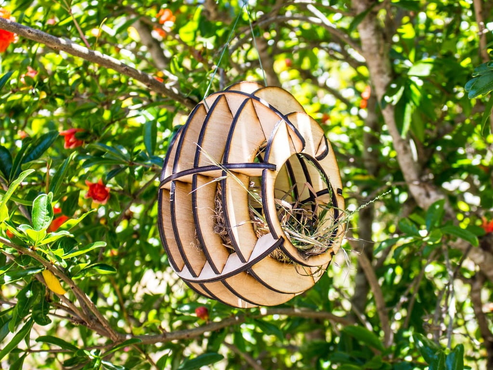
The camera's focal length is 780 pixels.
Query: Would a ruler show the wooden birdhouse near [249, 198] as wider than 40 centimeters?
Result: No
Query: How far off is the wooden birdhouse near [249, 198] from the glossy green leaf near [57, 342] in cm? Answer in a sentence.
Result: A string stretched from the glossy green leaf near [57, 342] to the wooden birdhouse near [249, 198] would measure 27.1 centimeters.
